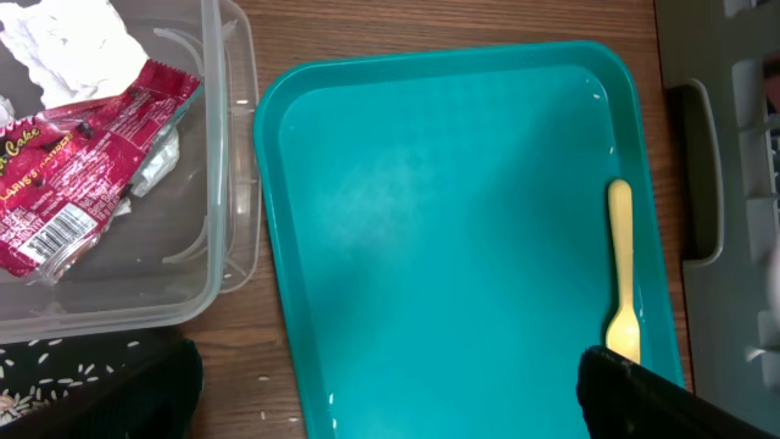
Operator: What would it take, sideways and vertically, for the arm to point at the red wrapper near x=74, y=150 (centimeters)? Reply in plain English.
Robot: Just 16.2 cm to the left and 1.6 cm up.
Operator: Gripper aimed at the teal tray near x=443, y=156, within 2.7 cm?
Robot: no
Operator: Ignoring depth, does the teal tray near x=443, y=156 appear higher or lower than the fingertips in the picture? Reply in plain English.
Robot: In the picture, the teal tray near x=443, y=156 appears higher than the fingertips.
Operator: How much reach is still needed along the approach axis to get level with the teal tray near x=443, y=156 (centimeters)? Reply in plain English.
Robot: About 21.4 cm, forward only.
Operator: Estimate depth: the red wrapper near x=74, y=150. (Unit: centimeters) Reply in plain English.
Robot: The red wrapper near x=74, y=150 sits about 20.1 cm away.
